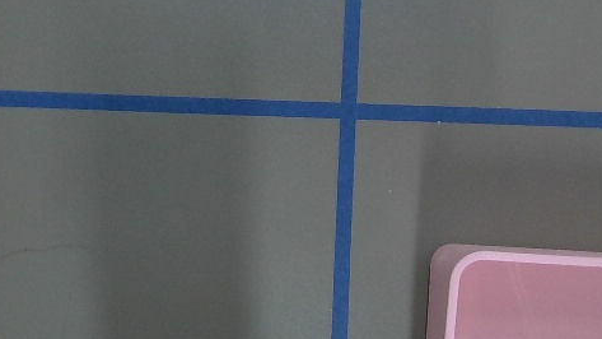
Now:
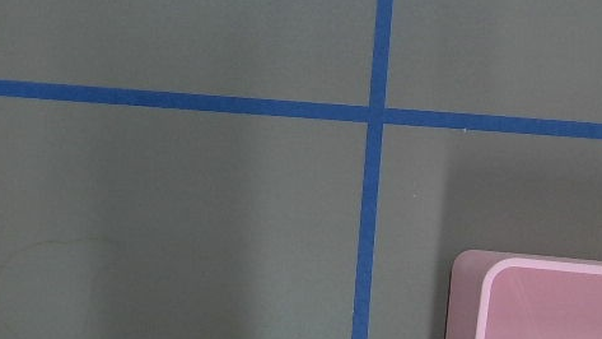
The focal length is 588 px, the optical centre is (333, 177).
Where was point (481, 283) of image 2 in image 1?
[450, 276]
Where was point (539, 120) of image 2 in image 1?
[514, 110]
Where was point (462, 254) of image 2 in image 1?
[439, 249]
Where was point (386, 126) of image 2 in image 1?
[358, 122]
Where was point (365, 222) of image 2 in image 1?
[342, 219]
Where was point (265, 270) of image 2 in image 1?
[242, 272]
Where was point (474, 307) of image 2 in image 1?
[445, 303]
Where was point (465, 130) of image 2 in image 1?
[439, 123]
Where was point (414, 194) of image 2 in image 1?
[390, 189]
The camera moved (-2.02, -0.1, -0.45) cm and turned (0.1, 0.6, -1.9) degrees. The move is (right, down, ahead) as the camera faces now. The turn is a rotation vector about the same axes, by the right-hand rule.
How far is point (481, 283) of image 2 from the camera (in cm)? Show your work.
Same point in image 1: (450, 276)
Lens distortion: small
Corrected for the turn = (450, 276) rotated by (-0.1, -0.6, 1.9) degrees = (440, 281)
Disparity in x = 440 - 481 = -41 px
Pixels from centre = 440 - 333 = 107 px
Depth = (focal length · move right - pixels from centre · move ahead) / disparity = (588 · (-2.02) - 107 · (-0.45)) / (-41) = (-1187.76 - (-48.15)) / (-41) = -1139.61 / (-41) = 27.8 cm
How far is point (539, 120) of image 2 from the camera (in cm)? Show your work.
Same point in image 1: (514, 110)
Lens distortion: small
Corrected for the turn = (514, 110) rotated by (-0.1, -0.6, 1.9) degrees = (509, 117)
Disparity in x = 509 - 539 = -30 px
Pixels from centre = 509 - 333 = 176 px
Depth = (focal length · move right - pixels from centre · move ahead) / disparity = (588 · (-2.02) - 176 · (-0.45)) / (-30) = (-1187.76 - (-79.2)) / (-30) = -1108.56 / (-30) = 37.0 cm
